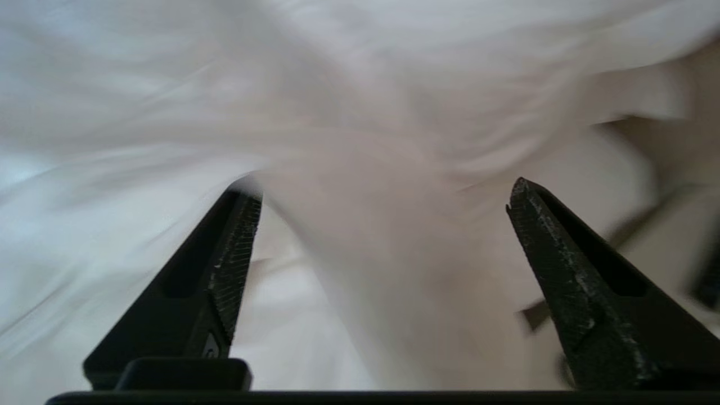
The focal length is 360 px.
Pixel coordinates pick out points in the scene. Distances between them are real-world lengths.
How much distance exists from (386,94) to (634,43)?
0.239 m

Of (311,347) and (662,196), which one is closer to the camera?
(311,347)

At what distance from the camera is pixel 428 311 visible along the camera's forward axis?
455 millimetres

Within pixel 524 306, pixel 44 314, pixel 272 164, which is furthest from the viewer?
pixel 524 306

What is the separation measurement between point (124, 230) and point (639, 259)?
653 mm

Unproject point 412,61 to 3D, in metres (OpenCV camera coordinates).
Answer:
(0.056, -0.156, 0.394)

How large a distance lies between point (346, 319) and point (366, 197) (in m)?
0.152

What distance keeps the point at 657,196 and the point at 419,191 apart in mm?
392

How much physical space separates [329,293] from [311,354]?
0.070 metres

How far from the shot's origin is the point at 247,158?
36.6 centimetres

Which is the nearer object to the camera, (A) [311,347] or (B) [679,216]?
(A) [311,347]

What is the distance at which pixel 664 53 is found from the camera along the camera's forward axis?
0.329 meters

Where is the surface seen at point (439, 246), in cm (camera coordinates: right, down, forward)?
(10.0, 5.0, 46.7)

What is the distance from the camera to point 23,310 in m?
0.278

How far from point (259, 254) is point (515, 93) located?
0.295 m

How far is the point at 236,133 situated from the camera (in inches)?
14.71

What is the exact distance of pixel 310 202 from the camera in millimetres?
410

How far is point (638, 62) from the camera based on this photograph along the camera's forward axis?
339mm

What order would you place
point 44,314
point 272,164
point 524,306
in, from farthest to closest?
point 524,306, point 272,164, point 44,314

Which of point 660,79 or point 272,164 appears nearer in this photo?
point 272,164

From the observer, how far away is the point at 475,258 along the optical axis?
1.540 feet

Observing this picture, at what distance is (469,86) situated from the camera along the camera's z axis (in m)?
0.373

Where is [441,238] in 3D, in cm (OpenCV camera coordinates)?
(10.4, 4.1, 46.7)
